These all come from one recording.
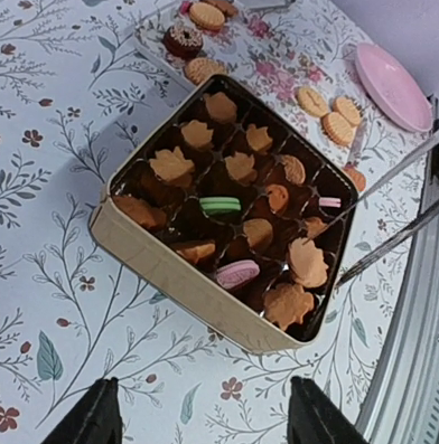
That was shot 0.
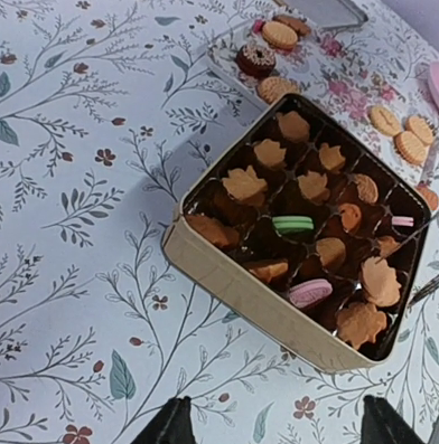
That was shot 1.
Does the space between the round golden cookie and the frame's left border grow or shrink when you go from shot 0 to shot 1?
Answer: Grow
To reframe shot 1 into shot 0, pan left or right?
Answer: Right
